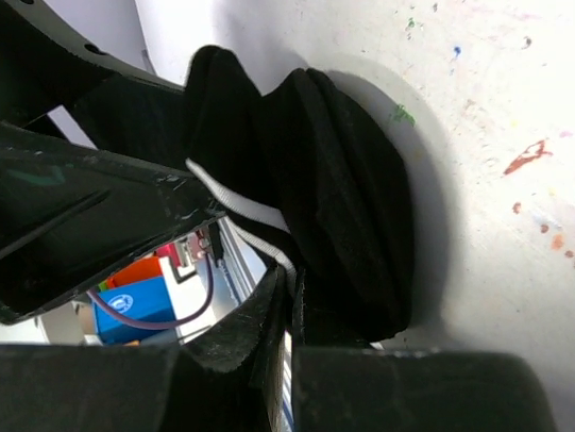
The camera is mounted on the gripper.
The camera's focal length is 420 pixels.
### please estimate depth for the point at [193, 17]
roughly 24.8 centimeters

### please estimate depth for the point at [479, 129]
roughly 6.7 centimeters

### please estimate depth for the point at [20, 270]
roughly 14.7 centimeters

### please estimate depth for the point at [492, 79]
roughly 6.2 centimeters

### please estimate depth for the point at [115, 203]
roughly 13.3 centimeters

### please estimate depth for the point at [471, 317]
roughly 8.4 centimeters

